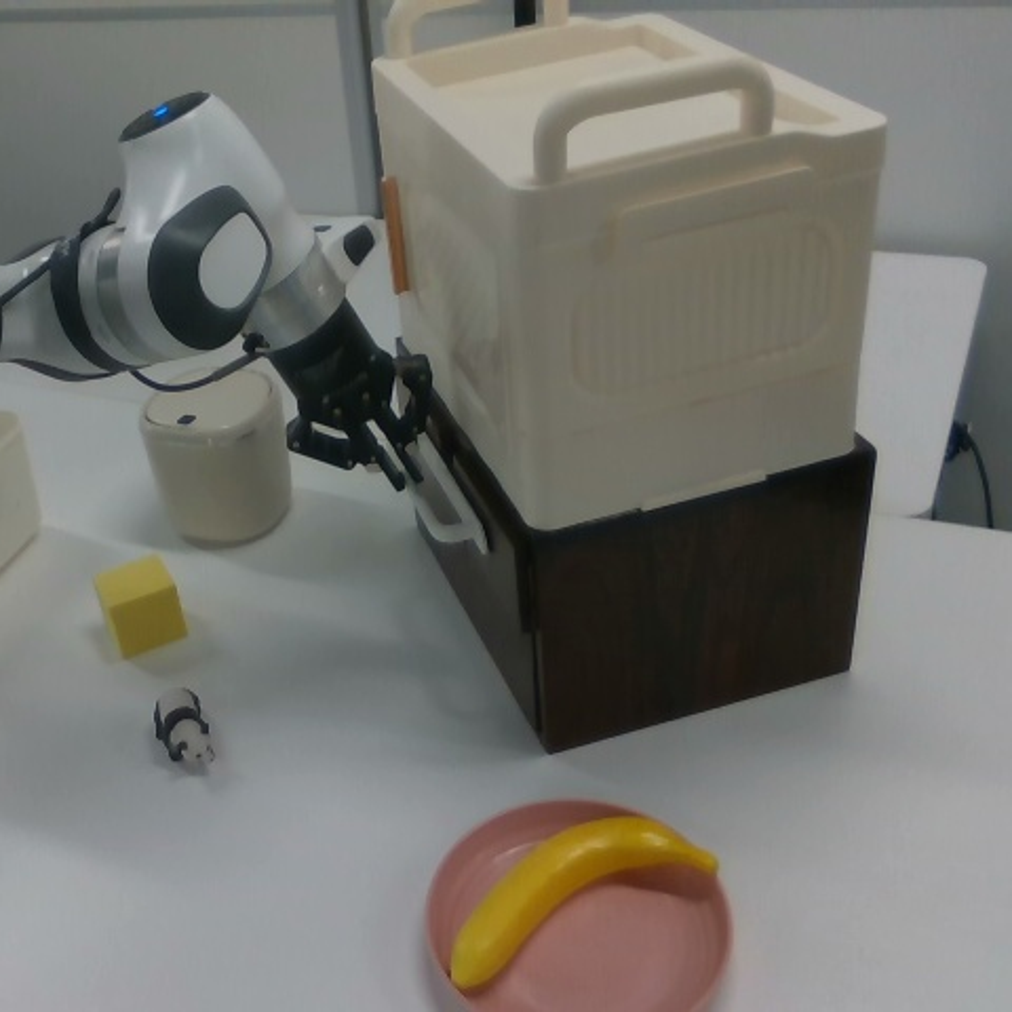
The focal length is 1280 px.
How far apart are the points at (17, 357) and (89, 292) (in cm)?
7.4
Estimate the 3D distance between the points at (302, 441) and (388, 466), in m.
0.08
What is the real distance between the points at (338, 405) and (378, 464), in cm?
7.0
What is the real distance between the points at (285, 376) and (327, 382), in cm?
3.3
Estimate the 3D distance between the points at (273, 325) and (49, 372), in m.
0.16
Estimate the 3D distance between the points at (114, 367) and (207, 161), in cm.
15.1
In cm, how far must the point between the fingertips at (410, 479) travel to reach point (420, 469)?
1.8
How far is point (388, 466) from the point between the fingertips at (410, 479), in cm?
2.9
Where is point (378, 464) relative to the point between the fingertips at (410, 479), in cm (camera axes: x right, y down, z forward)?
-2.7, -1.1, -2.6
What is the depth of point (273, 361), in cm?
94.8
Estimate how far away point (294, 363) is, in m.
0.94
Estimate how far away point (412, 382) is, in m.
0.99
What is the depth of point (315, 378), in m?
0.94
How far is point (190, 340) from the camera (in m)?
0.81
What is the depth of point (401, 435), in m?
1.01
